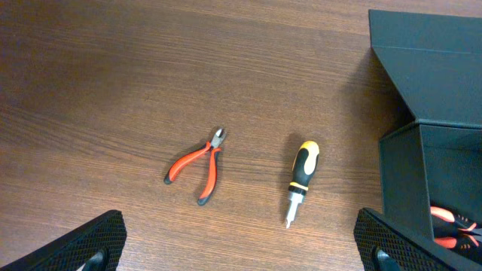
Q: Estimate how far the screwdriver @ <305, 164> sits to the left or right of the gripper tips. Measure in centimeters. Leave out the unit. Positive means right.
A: +8.5
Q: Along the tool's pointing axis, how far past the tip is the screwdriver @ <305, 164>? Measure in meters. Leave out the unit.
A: 0.203
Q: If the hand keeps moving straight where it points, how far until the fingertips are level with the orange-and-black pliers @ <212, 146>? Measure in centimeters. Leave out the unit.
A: 23.7
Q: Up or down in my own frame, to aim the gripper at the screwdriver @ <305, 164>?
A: down
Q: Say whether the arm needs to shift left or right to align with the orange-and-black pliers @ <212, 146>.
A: left
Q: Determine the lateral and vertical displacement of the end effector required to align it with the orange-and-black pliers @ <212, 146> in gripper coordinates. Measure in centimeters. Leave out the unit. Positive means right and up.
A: (-4.1, -9.5)
